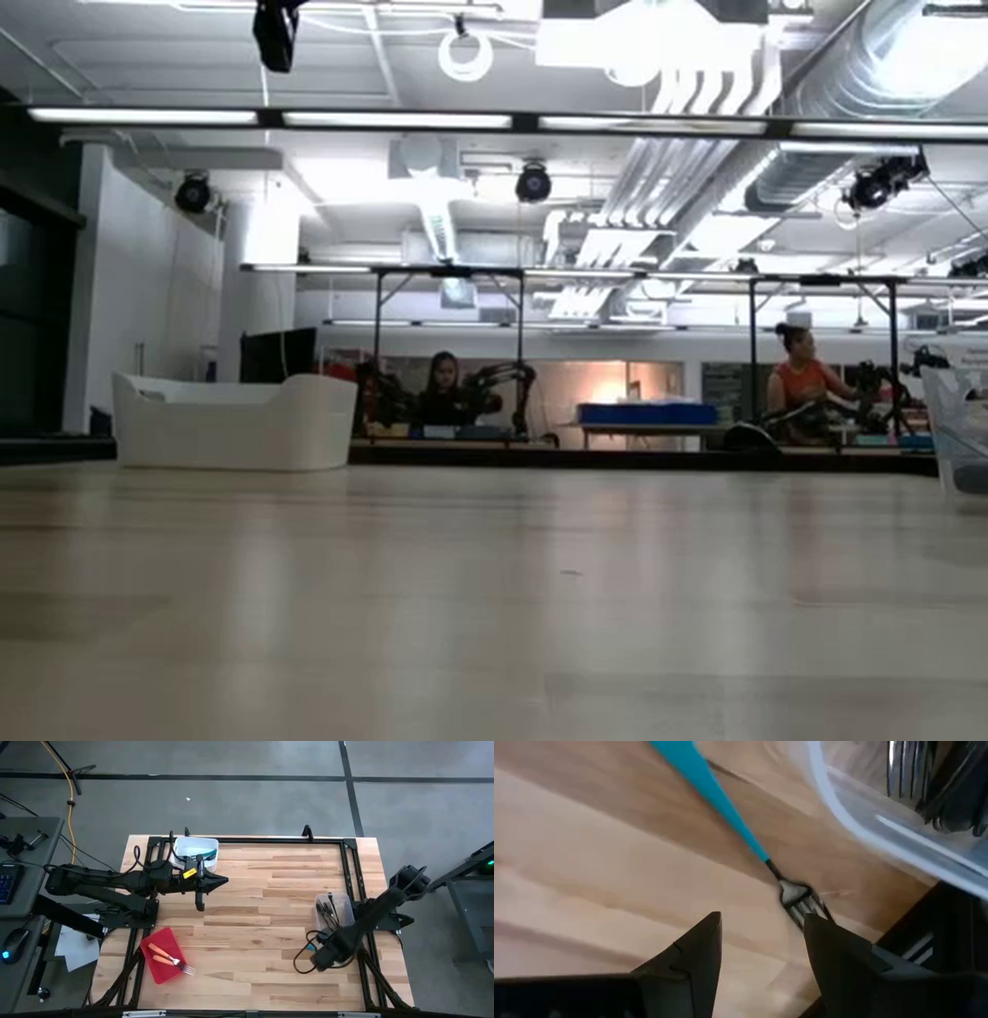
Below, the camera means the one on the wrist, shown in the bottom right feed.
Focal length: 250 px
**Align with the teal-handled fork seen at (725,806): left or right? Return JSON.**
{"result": "left"}

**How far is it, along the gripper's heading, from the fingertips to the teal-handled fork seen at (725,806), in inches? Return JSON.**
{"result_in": 1.3}

